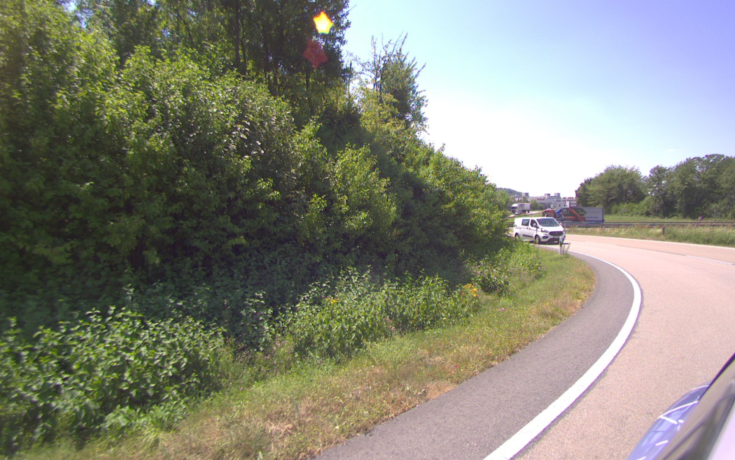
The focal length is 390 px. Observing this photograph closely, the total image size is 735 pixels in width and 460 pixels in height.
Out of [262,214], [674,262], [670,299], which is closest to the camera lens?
[262,214]

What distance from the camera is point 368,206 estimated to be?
9.48 meters

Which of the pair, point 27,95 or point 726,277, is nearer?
point 27,95

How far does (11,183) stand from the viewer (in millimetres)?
4659

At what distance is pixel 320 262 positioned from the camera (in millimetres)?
7788

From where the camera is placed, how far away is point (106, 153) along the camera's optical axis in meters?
5.40

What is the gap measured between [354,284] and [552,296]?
4.41 m

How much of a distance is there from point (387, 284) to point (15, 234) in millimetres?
5940

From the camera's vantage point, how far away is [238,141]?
6.83m

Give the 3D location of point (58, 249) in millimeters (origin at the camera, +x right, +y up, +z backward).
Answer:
(-3722, -221, -4594)

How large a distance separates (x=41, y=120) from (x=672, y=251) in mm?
24690

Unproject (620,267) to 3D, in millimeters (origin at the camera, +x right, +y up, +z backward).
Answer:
(9192, -1311, -14179)

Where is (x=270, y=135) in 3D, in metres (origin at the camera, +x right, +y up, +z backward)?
(-1.91, 1.79, -7.58)

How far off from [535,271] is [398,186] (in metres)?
5.71

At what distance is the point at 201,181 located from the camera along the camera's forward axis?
18.8ft

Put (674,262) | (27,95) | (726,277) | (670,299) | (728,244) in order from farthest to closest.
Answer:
1. (728,244)
2. (674,262)
3. (726,277)
4. (670,299)
5. (27,95)

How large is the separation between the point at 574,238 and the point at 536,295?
2668cm

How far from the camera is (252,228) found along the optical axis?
6.70m

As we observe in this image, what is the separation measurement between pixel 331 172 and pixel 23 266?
555 cm

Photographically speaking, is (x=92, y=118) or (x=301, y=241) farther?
(x=301, y=241)

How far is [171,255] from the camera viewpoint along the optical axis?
6098 millimetres

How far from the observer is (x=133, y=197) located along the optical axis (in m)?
5.75

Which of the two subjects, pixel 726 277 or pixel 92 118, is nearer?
pixel 92 118
